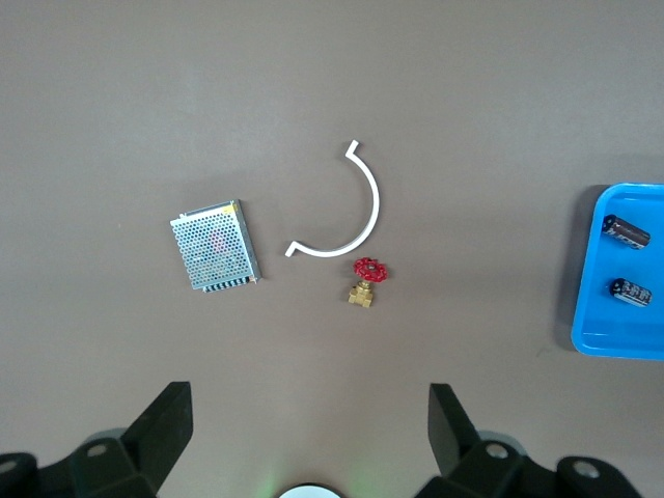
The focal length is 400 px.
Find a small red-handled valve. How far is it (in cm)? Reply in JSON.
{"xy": [369, 270], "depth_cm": 59.7}
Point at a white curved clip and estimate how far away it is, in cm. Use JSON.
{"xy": [296, 246], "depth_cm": 60.5}
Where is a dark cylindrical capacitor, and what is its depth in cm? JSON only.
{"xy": [614, 227], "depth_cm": 57.3}
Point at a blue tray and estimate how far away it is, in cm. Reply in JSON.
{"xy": [609, 327], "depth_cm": 63.6}
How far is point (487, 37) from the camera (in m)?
0.555
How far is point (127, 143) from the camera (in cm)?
60.6
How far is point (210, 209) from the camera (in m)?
0.593
